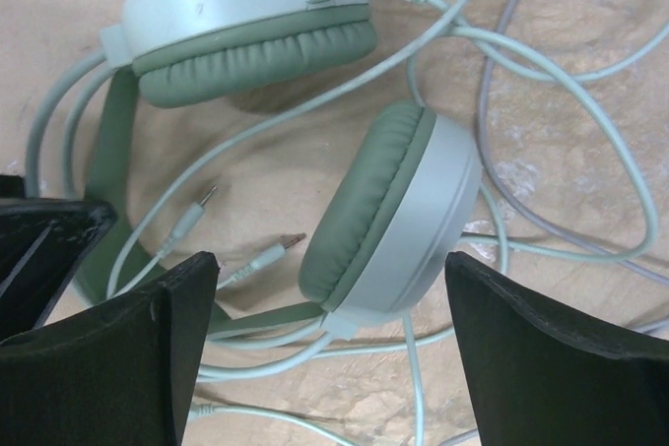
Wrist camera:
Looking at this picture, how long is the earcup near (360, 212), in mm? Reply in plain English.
Tip to tip, the earcup near (360, 212) measures about 84 mm.

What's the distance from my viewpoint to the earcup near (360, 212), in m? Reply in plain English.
Seen from the camera, the earcup near (360, 212) lies at a depth of 0.150 m.

